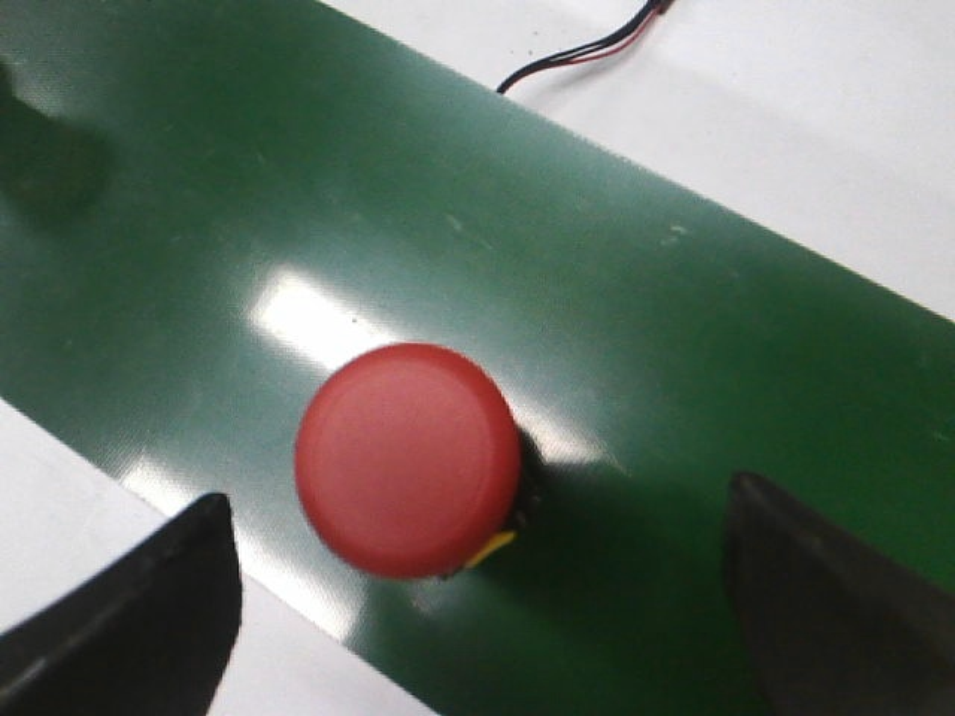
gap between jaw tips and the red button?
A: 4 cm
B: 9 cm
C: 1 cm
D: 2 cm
D
